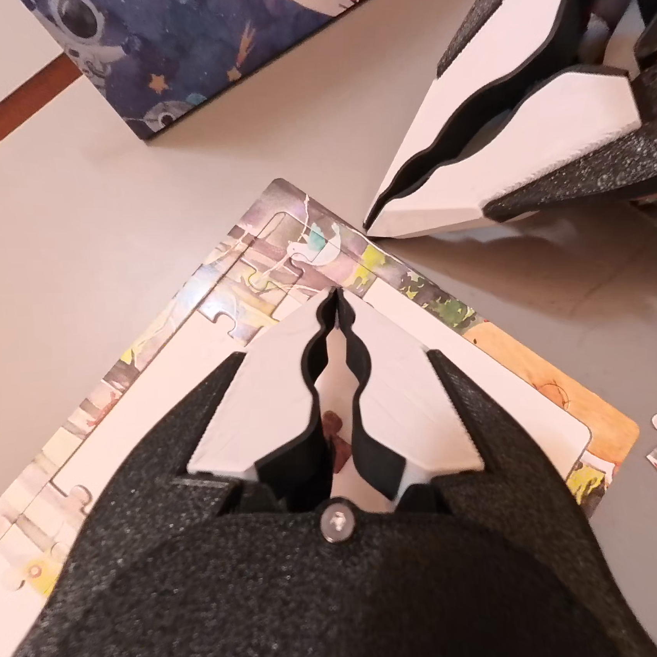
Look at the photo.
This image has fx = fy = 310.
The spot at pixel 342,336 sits six inches from the camera.
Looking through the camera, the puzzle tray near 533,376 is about six inches away.
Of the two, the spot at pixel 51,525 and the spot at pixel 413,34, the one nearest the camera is the spot at pixel 51,525.
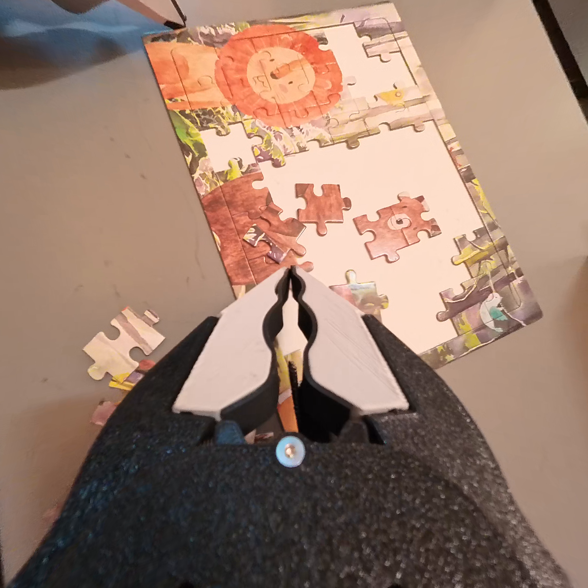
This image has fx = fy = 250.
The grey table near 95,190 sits six inches from the camera.
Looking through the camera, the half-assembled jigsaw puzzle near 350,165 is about eight inches away.
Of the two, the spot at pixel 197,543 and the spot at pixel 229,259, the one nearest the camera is the spot at pixel 197,543.
